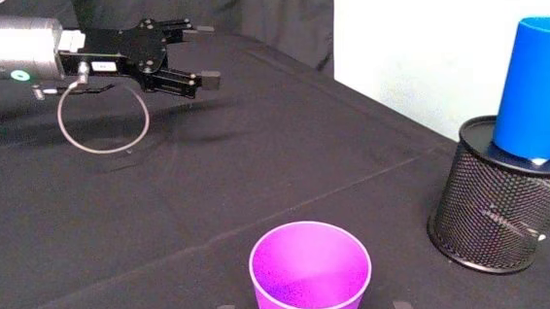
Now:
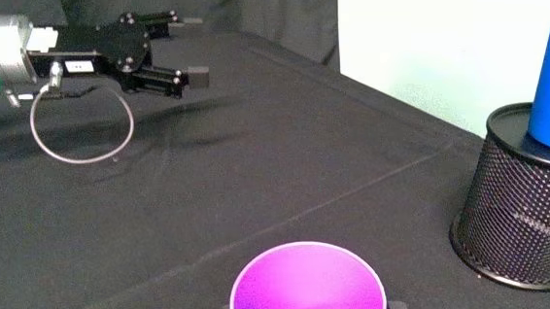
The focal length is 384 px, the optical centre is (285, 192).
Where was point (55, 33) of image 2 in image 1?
[83, 35]
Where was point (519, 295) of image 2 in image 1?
[482, 278]
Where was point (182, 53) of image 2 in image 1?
[186, 54]
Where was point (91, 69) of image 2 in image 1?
[114, 69]
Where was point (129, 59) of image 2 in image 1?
[150, 62]
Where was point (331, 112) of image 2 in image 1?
[326, 116]
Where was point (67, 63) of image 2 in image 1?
[93, 63]
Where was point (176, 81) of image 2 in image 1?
[191, 83]
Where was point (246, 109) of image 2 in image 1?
[248, 110]
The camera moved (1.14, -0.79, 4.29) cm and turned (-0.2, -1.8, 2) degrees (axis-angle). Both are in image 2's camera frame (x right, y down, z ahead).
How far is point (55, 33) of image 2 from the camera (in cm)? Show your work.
In image 1: (83, 35)
Lens distortion: small
With the camera's turn undone = (83, 35) rotated by (0.2, 1.8, -2) degrees = (93, 43)
Disparity in x = 93 - 55 = 38 px
Pixels from centre = 93 - 285 = -192 px
Depth = (focal length × move right - pixels from centre × move ahead) / disparity = (384 × 1.14 - (-192) × 4.29) / 38 = (437.76 - (-823.68)) / 38 = 1261.44 / 38 = 33.2 cm
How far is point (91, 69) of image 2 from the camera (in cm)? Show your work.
In image 1: (114, 69)
Lens distortion: small
With the camera's turn undone = (114, 69) rotated by (0.2, 1.8, -2) degrees = (124, 75)
Disparity in x = 124 - 91 = 33 px
Pixels from centre = 124 - 285 = -161 px
Depth = (focal length × move right - pixels from centre × move ahead) / disparity = (384 × 1.14 - (-161) × 4.29) / 33 = (437.76 - (-690.69)) / 33 = 1128.45 / 33 = 34.2 cm
